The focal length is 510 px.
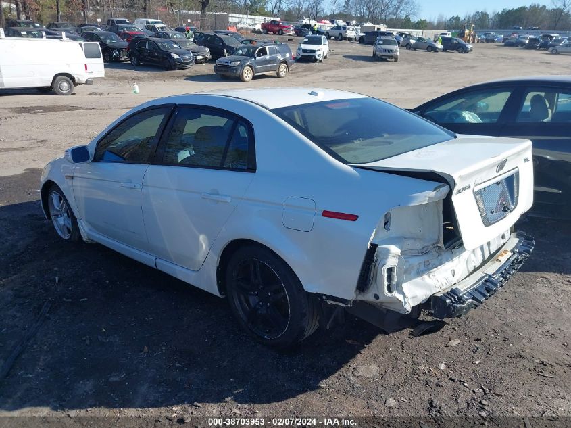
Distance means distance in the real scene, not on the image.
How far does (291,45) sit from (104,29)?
17375 millimetres

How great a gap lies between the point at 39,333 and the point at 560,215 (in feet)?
17.2

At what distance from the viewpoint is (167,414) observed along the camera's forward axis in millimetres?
3025

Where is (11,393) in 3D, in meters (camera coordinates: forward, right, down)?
(3.21, -1.73, 1.13)

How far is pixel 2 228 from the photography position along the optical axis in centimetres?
599

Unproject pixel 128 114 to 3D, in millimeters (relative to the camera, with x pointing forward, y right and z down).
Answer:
(4605, -1421, -897)

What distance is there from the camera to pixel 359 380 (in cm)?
331

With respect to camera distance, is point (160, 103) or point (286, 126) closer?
point (286, 126)

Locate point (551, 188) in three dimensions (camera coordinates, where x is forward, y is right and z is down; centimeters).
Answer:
(554, 288, -27)

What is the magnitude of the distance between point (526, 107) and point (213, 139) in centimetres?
397

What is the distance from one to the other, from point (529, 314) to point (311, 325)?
194cm

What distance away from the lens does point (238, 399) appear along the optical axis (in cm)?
314

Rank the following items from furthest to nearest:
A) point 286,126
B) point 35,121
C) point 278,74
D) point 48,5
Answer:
point 48,5 > point 278,74 > point 35,121 > point 286,126

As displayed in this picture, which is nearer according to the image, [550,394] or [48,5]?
[550,394]

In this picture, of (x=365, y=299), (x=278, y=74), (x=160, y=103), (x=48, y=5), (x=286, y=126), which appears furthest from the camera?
(x=48, y=5)

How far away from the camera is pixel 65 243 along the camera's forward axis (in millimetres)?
5559

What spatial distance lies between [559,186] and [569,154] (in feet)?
1.18

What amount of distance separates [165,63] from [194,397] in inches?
1104

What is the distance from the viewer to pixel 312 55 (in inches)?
1396

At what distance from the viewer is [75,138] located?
11656mm

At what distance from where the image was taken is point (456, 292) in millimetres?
3141

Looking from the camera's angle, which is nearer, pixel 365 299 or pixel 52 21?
pixel 365 299

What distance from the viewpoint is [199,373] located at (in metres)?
3.39
